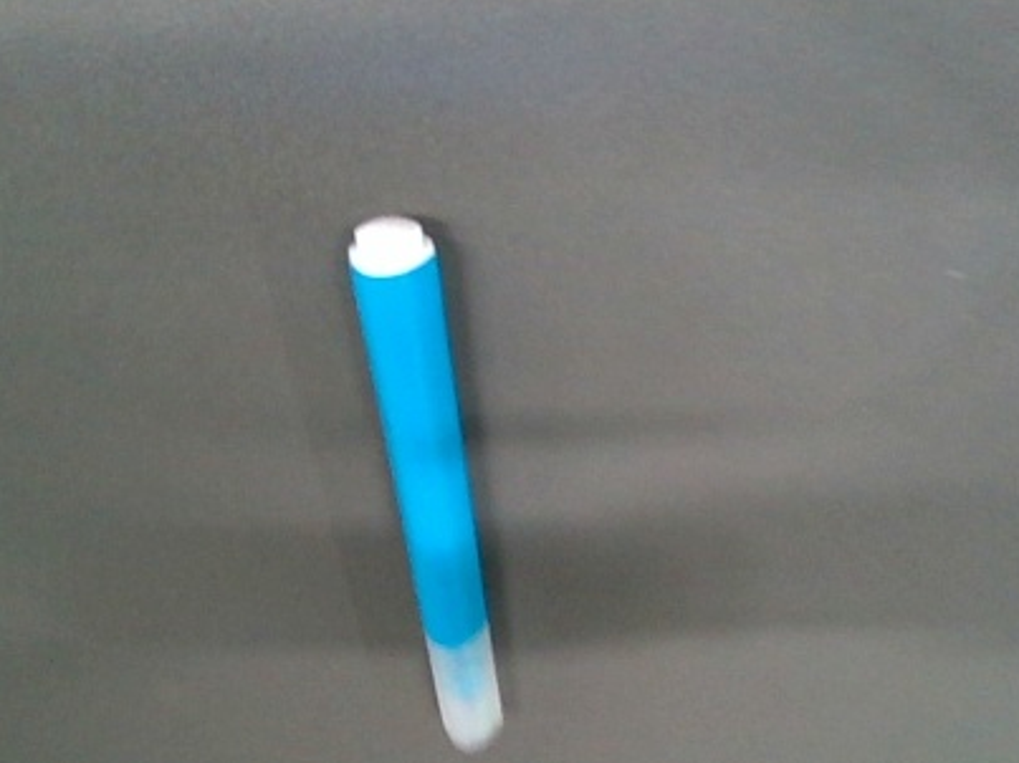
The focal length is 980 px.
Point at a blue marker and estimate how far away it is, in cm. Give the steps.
Pixel: (426, 476)
Edges: (394, 489), (472, 478)
Size in the image = √((472 - 394)² + (489 - 478)²) = 79 px
Physical size ≈ 1.6 cm
Distance from the camera = focal length × physical size / size in the image = 980 × 1.6 / 79 = 19.8 cm
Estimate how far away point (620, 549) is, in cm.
22.4
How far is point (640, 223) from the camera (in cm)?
17.7
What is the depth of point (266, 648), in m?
0.252
